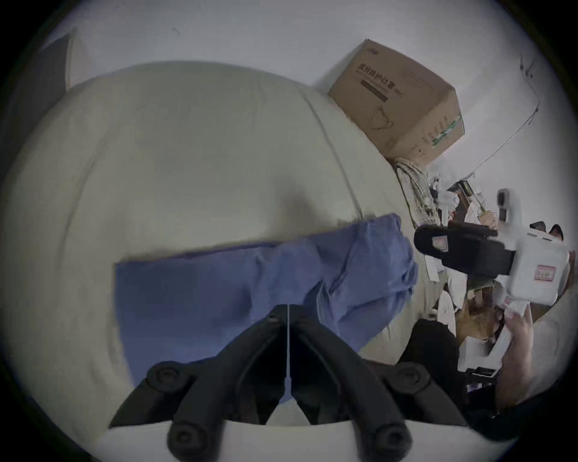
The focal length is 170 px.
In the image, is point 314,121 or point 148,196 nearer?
point 148,196

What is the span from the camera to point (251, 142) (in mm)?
277

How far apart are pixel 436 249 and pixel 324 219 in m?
0.169

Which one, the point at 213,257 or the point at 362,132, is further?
the point at 362,132

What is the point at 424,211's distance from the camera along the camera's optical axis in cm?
53.4

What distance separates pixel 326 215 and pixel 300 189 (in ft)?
0.198

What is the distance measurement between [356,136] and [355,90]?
0.411 m

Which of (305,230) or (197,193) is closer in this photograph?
(197,193)

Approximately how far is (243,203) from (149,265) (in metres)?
0.136

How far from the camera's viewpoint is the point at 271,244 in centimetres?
20.6

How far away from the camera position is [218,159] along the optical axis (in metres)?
0.228

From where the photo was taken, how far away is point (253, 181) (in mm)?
237

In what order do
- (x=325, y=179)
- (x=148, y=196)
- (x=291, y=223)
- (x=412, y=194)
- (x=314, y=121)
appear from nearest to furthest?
(x=148, y=196) → (x=291, y=223) → (x=325, y=179) → (x=314, y=121) → (x=412, y=194)

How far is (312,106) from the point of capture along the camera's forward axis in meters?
0.532

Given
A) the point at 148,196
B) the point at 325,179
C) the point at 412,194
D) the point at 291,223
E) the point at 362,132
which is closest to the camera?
the point at 148,196

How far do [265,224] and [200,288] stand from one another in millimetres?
110

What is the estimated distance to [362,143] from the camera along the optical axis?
0.573 m

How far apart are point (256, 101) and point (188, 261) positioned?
1.445 ft

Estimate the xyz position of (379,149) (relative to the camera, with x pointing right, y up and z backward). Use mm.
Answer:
(414, 381, -657)

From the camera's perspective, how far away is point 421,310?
302mm

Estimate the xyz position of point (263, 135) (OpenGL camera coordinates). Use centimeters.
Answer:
(-5.1, 19.2, -30.3)

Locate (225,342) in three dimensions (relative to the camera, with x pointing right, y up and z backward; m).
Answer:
(-0.060, -0.104, -0.133)

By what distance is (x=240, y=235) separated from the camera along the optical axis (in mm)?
193
